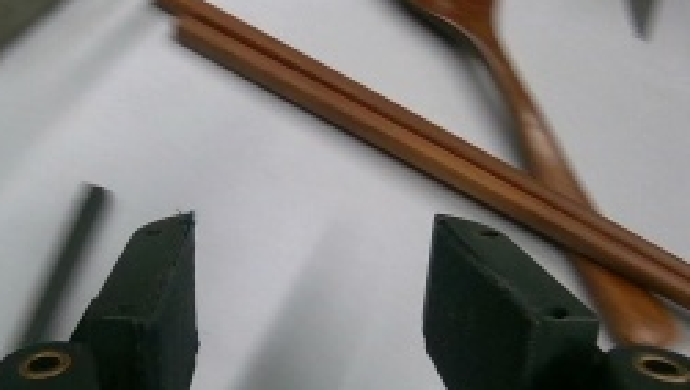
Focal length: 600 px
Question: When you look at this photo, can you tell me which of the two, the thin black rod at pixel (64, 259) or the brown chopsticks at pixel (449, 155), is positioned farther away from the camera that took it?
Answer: My answer is the brown chopsticks.

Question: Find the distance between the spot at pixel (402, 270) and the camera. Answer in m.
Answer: Approximately 0.164 meters.

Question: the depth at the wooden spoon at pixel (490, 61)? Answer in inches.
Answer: It's roughly 8.1 inches from the lens.

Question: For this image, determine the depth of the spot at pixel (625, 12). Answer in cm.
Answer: Roughly 25.8 centimeters from the viewpoint.

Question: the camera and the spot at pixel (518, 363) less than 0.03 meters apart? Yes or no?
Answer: no

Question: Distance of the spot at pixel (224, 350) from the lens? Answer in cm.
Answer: That's 13.9 centimeters.

